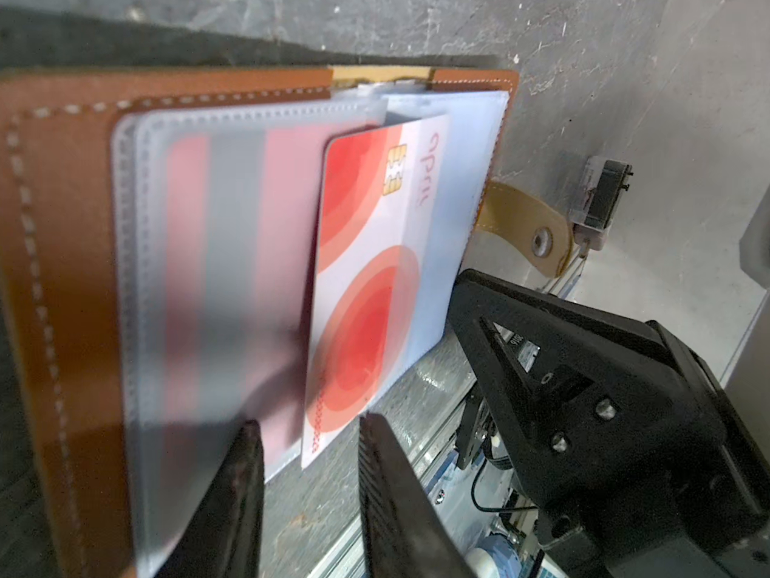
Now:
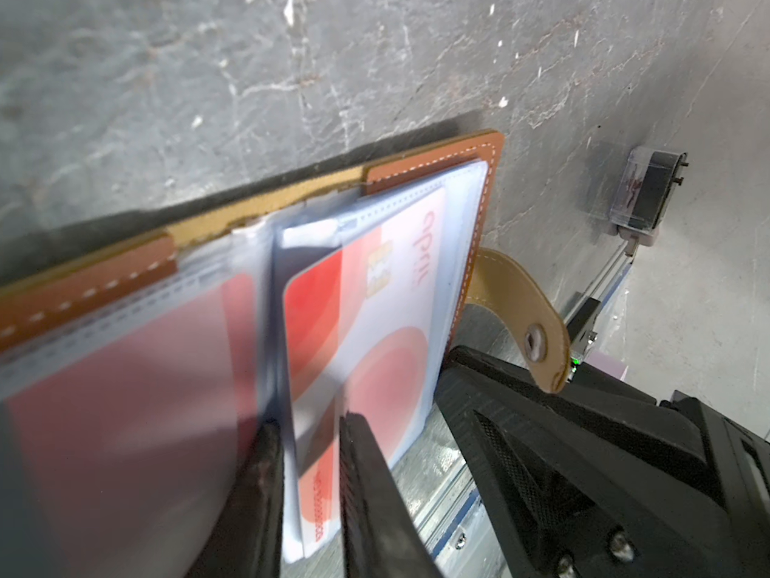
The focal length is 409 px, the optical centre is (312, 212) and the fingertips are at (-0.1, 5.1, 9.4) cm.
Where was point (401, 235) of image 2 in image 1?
[449, 133]
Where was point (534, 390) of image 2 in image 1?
[533, 299]
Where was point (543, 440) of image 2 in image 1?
[543, 332]
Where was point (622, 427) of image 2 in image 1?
[603, 324]
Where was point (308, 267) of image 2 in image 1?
[398, 124]
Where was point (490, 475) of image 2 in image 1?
[494, 374]
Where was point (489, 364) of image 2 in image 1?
[495, 282]
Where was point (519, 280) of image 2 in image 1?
[526, 200]
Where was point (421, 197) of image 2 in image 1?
[467, 102]
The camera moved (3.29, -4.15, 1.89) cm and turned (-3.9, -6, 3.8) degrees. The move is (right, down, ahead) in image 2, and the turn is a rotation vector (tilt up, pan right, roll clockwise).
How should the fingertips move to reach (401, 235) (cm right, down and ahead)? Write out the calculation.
Same point in image 1: (449, 133)
Lens distortion: small
Without the rotation = (449, 133) rotated by (3.9, 6, -3.8) degrees = (494, 89)
Shift in y = 89 − 235 = -146 px
Pixels from centre = 89 − 212 = -123 px
Depth = (focal length × move down − pixels from centre × move ahead) ÷ shift = (409 × (-4.15) − (-123) × 1.89) ÷ (-146) = (-1697.35 − (-232.47)) ÷ (-146) = -1464.88 ÷ (-146) = 10.0 cm
Right of the camera = (x − centre x) × depth ÷ focal length = (401 − 312) × 10.0 ÷ 409 = 2.2 cm
Down from the camera = (y − centre y) × depth ÷ focal length = (235 − 212) × 10.0 ÷ 409 = 0.6 cm
From the fingertips = (right, down, depth) − fingertips = (2.2, 0.6, 10.0) − (-0.1, 5.1, 9.4) = (2.3, -4.5, 0.6) cm
Would closing now pinch that exact spot? no
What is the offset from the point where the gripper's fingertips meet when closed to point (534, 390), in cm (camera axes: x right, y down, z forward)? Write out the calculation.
Same point in image 1: (533, 299)
Lens distortion: small
Without the rotation = (533, 299) rotated by (3.9, 6, -3.8) degrees = (594, 258)
Shift in y = 258 − 390 = -132 px
Pixels from centre = 258 − 212 = 46 px
Depth = (focal length × move down − pixels from centre × move ahead) ÷ shift = (409 × (-4.15) − 46 × 1.89) ÷ (-132) = (-1697.35 − 86.94) ÷ (-132) = -1784.29 ÷ (-132) = 13.5 cm
Right of the camera ≈ 7.3 cm
Down from the camera ≈ 5.6 cm
From the fingertips = (right, down, depth) − fingertips = (7.3, 5.6, 13.5) − (-0.1, 5.1, 9.4) = (7.4, 0.5, 4.1) cm
Would closing now pinch that exact spot? no
